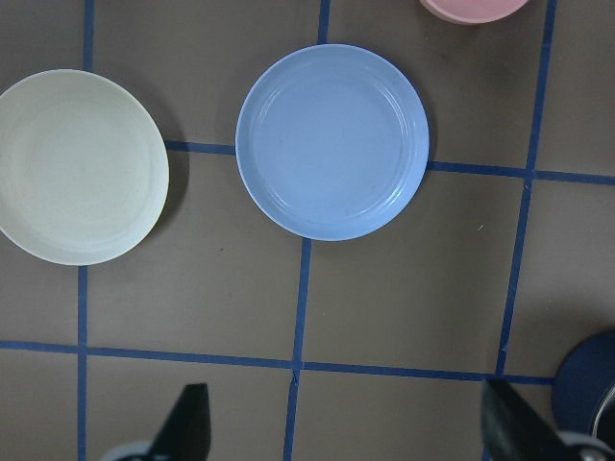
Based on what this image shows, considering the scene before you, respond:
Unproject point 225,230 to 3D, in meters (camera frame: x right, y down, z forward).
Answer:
(-0.094, -0.001, 0.499)

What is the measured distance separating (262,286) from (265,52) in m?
0.26

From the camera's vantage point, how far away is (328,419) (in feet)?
1.74

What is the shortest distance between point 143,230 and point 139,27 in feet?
0.70

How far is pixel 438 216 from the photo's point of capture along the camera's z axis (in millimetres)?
501

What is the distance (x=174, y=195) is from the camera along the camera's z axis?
1.616 ft

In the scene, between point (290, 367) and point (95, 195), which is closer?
point (95, 195)

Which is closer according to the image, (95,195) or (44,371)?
(95,195)

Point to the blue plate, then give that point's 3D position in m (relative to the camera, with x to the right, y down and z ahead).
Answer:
(333,141), at (0.026, -0.096, 0.483)

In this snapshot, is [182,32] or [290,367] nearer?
[182,32]

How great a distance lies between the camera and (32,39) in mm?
467

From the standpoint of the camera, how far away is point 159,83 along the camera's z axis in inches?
18.74

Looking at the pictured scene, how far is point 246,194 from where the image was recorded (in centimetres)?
49.4

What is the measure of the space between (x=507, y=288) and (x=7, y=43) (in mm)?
609

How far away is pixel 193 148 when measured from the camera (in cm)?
48.6

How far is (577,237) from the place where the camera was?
0.51m

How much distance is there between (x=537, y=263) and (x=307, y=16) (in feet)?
1.23

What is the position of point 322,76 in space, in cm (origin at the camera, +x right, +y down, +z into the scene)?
(1.3, -16.1, 46.8)
